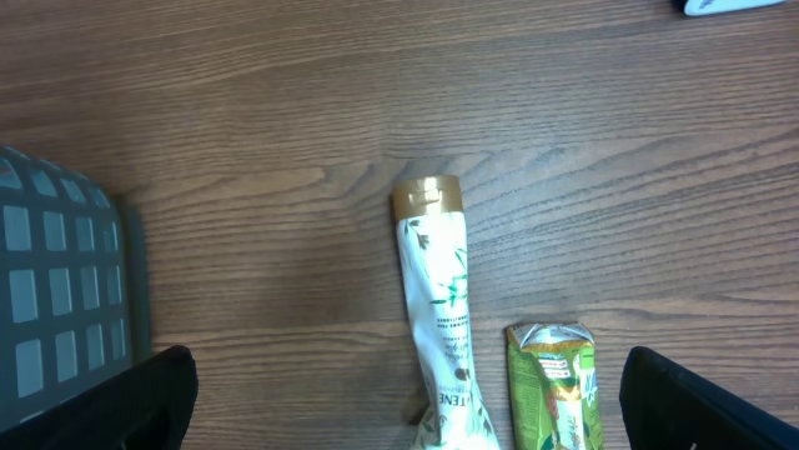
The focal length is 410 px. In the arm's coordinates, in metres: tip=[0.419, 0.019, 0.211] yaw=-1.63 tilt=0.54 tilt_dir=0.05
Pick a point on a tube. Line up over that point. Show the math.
Tube: pixel (456, 426)
Where the gripper would land: (416, 299)
Error right in the picture ~ 0.026 m
Error up in the picture ~ -0.077 m
Picture right, in the arm's axes = (cos(yaw), sin(yaw)) = (cos(-1.63), sin(-1.63)) = (-0.059, -0.998)
Picture up, in the arm's axes = (-sin(yaw), cos(yaw)) = (0.998, -0.059)
Move = error right * picture right + error up * picture up = 0.026 * (-0.059, -0.998) + (-0.077) * (0.998, -0.059) = (-0.078, -0.021) m
New position = tip + move = (0.419, 0.019) + (-0.078, -0.021) = (0.341, -0.002) m
Length of the move = sqrt((-0.078)**2 + (-0.021)**2) = 0.081 m
Lined up before moving (within 0.02 m)? 0.081 >= 0.02, so no
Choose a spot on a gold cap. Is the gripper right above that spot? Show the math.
Gold cap: pixel (426, 195)
Where the gripper would land: (416, 299)
Error right in the picture ~ 0.006 m
Error up in the picture ~ 0.069 m
Picture right, in the arm's axes = (cos(yaw), sin(yaw)) = (cos(-1.63), sin(-1.63)) = (-0.059, -0.998)
Picture up, in the arm's axes = (-sin(yaw), cos(yaw)) = (0.998, -0.059)
Move = error right * picture right + error up * picture up = 0.006 * (-0.059, -0.998) + 0.069 * (0.998, -0.059) = (0.069, -0.010) m
New position = tip + move = (0.419, 0.019) + (0.069, -0.010) = (0.488, 0.009) m
Length of the move = sqrt(0.069**2 + (-0.010)**2) = 0.070 m
Lined up (within 0.02 m)? 0.070 >= 0.02, so no
